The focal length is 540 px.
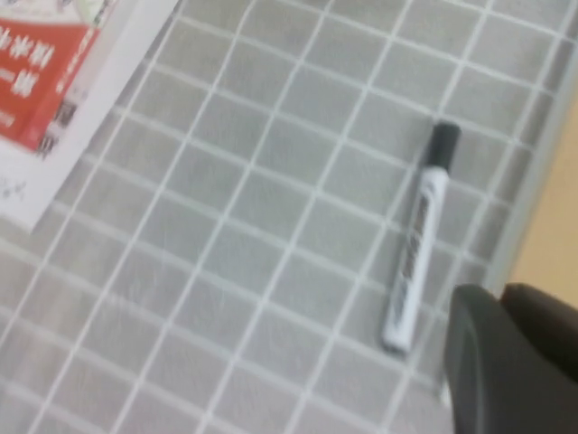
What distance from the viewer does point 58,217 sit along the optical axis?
0.371 metres

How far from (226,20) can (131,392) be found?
0.844 ft

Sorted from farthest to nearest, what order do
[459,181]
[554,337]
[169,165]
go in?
[169,165], [459,181], [554,337]

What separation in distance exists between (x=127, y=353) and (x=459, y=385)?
27.6 centimetres

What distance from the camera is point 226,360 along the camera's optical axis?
33.8 cm

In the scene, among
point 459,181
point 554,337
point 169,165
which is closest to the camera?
point 554,337

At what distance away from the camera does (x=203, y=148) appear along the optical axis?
368 millimetres

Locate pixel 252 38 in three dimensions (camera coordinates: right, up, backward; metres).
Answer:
(-0.020, 0.128, -0.379)

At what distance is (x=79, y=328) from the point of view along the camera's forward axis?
0.354 metres

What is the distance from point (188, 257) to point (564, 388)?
29.8 centimetres

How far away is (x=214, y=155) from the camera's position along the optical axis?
1.200 ft

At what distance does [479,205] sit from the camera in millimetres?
337

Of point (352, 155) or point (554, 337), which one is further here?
point (352, 155)

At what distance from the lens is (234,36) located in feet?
1.251

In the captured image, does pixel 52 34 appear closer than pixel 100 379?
No

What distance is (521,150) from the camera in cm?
34.0

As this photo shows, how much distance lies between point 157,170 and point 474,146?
207mm

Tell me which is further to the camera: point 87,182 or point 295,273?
point 87,182

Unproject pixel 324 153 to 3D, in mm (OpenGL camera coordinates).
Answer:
(28, 46, -356)

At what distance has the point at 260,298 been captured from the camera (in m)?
0.343

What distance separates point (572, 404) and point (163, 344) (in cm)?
30.3

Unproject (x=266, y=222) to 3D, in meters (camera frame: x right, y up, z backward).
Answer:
(-0.010, 0.000, -0.352)

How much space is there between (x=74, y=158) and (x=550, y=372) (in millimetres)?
355
